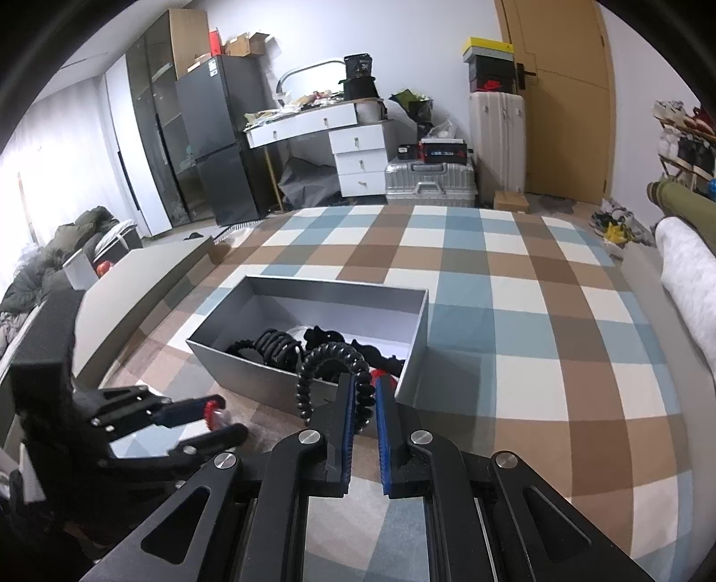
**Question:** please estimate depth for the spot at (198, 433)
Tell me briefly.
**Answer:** It's roughly 19.7 cm from the lens.

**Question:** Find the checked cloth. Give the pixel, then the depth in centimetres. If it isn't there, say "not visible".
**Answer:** (515, 340), 23.3 cm

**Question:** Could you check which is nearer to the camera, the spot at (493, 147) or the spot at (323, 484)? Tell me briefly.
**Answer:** The spot at (323, 484), by the look of it.

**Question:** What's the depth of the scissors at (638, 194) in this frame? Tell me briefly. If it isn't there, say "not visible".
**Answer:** not visible

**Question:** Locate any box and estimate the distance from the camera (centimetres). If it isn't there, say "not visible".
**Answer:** (251, 372), 17.9 cm

